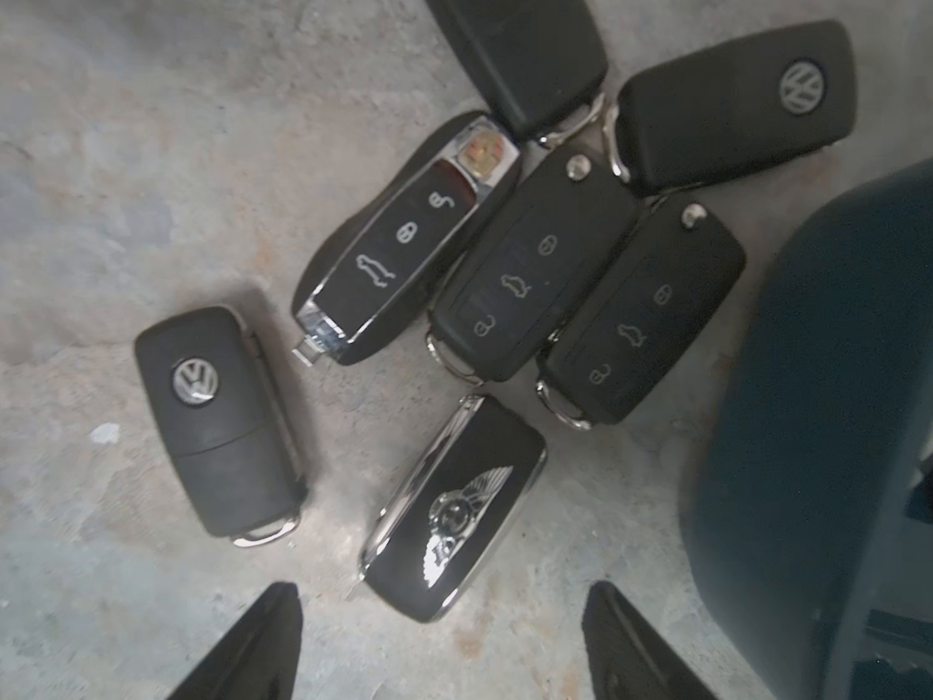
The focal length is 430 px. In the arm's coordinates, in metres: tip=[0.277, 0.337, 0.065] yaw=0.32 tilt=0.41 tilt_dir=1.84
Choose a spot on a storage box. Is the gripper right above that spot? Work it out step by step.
Storage box: at (836, 416)
Going straight down, the gripper lands at: (441, 524)
Gap right in the picture ≈ 0.082 m
Gap up in the picture ≈ 0.038 m
Picture right, in the arm's axes = (cos(yaw), sin(yaw)) = (cos(0.32), sin(0.32)) = (0.949, 0.315)
Picture up, in the arm's axes = (-sin(yaw), cos(yaw)) = (-0.315, 0.949)
Move = gap right × picture right + gap up × picture up = 0.082 × (0.949, 0.315) + 0.038 × (-0.315, 0.949) = (0.066, 0.062) m
Goal = tip + move = (0.277, 0.337) + (0.066, 0.062) = (0.343, 0.399) m
Length of the move = √(0.066² + 0.062²) = 0.091 m
Lined up (within 0.02 m)? 0.091 ≥ 0.02, so no
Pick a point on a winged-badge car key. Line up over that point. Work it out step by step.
Winged-badge car key: at (455, 514)
Going straight down, the gripper lands at: (441, 524)
Gap right in the picture ≈ 0.004 m
Gap up in the picture ≈ 0.003 m
Picture right, in the arm's axes = (cos(yaw), sin(yaw)) = (cos(0.32), sin(0.32)) = (0.949, 0.315)
Picture up, in the arm's axes = (-sin(yaw), cos(yaw)) = (-0.315, 0.949)
Move = gap right × picture right + gap up × picture up = 0.004 × (0.949, 0.315) + 0.003 × (-0.315, 0.949) = (0.003, 0.004) m
Goal = tip + move = (0.277, 0.337) + (0.003, 0.004) = (0.280, 0.341) m
Length of the move = √(0.003² + 0.004²) = 0.005 m
Lined up before moving (within 0.02 m)? 0.005 < 0.02, so yes
